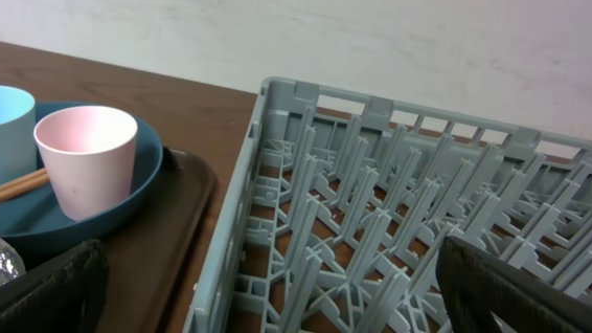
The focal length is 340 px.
Against the pink cup, is the dark-blue plate at pixel <27, 221> down or up in the picture? down
Is the pink cup to the left or right of the gripper in the image? left
Which way does the dark-blue plate at pixel <27, 221> need to move, left or right, to be horizontally centred in the photo? right
fingertips past the pink cup after moving the gripper 20 inches forward? yes
